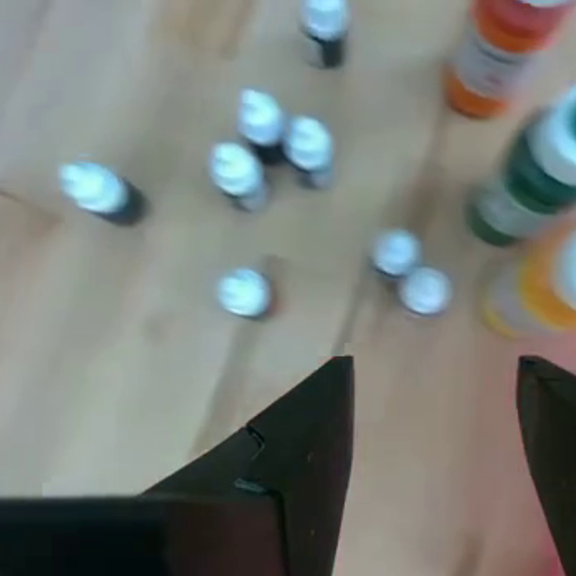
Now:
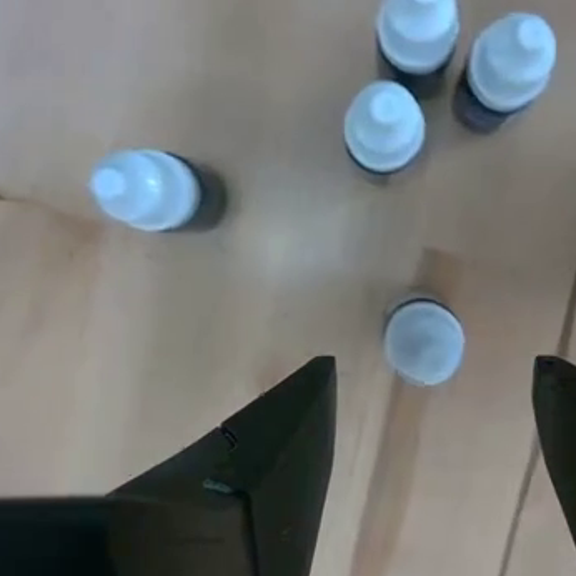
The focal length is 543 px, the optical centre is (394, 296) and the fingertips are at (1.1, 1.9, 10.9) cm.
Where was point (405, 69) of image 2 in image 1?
[252, 141]
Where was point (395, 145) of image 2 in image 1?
[234, 176]
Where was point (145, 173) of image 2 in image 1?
[93, 172]
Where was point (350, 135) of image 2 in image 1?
[213, 170]
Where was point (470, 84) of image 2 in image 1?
[287, 153]
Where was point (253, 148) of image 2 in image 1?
[167, 181]
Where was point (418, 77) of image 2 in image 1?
[264, 148]
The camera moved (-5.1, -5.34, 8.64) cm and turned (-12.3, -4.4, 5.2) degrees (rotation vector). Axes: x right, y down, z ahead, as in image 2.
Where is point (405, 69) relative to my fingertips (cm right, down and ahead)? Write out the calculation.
In image 1: (252, 141)
Lens distortion: small
With the camera's turn undone = (252, 141) rotated by (12.3, 4.4, -5.2) degrees = (266, 22)
Disparity in x = 266 - 405 = -139 px
Pixels from centre = 266 - 394 = -128 px
Depth = (focal length × move right - pixels from centre × move ahead) / disparity = (543 × (-5.1) - (-128) × 8.64) / (-139) = (-2769.3 - (-1105.92)) / (-139) = -1663.38 / (-139) = 12.0 cm
Right of the camera = (x - centre x) × depth / focal length = (405 - 394) × 12.0 / 543 = 0.2 cm
Down from the camera = (y - centre y) × depth / focal length = (69 - 296) × 12.0 / 543 = -5.0 cm
Offset = (right, down, depth) - fingertips = (0.2, -5.0, 12.0) - (1.1, 1.9, 10.9) = (-0.9, -6.9, 1.1) cm
Is that point where the fingertips would close? no
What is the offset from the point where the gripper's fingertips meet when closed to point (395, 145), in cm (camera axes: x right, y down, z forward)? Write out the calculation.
In image 1: (234, 176)
Lens distortion: small
With the camera's turn undone = (234, 176) rotated by (12.3, 4.4, -5.2) degrees = (253, 64)
Disparity in x = 253 - 395 = -142 px
Pixels from centre = 253 - 394 = -141 px
Depth = (focal length × move right - pixels from centre × move ahead) / disparity = (543 × (-5.1) - (-141) × 8.64) / (-142) = (-2769.3 - (-1218.24)) / (-142) = -1551.06 / (-142) = 10.9 cm
Right of the camera = (x - centre x) × depth / focal length = (395 - 394) × 10.9 / 543 = 0.0 cm
Down from the camera = (y - centre y) × depth / focal length = (145 - 296) × 10.9 / 543 = -3.0 cm
Offset = (right, down, depth) - fingertips = (0.0, -3.0, 10.9) - (1.1, 1.9, 10.9) = (-1.1, -4.9, 0.0) cm
Is that point where the fingertips would close? no
